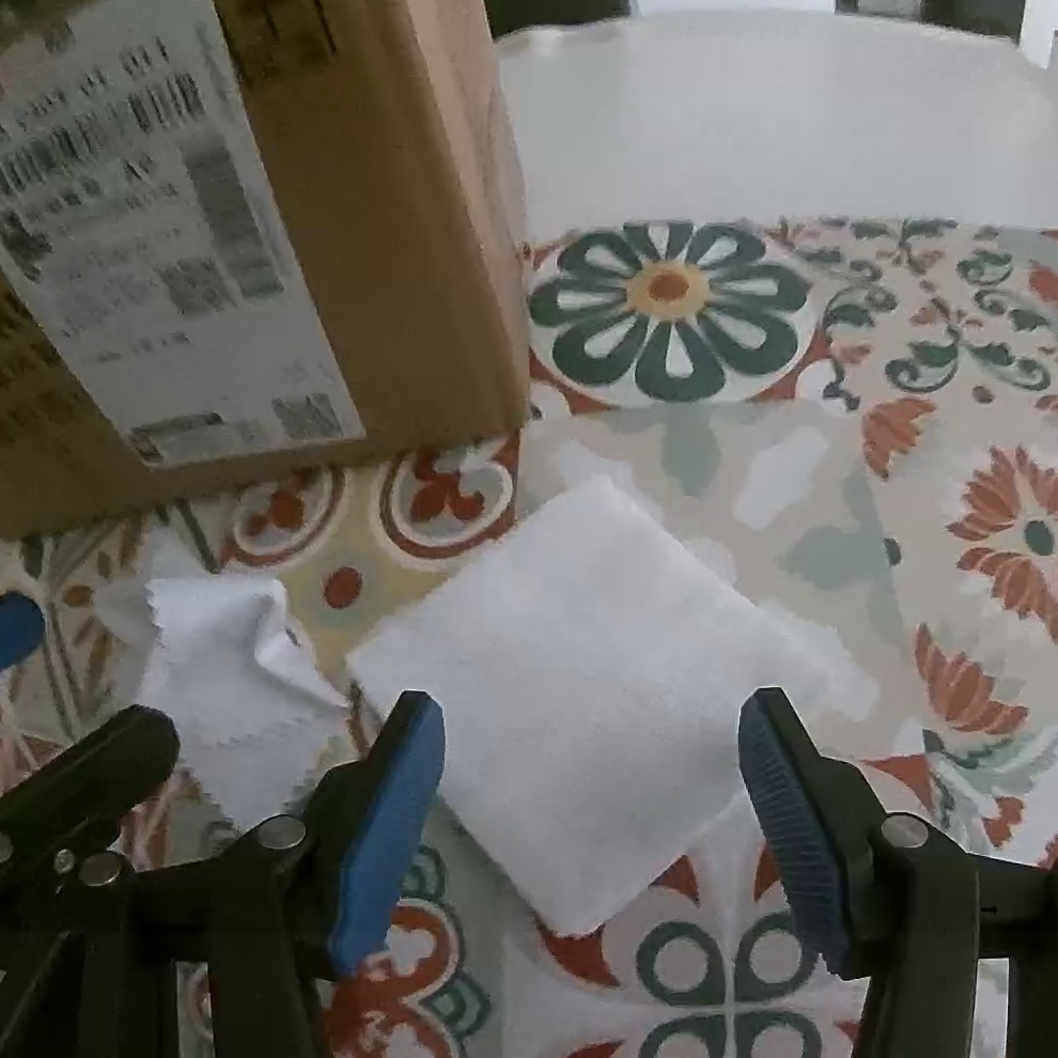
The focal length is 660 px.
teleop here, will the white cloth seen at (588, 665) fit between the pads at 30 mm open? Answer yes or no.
No.

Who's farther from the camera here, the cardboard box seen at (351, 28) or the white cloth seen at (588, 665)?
The white cloth.

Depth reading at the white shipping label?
84 mm.

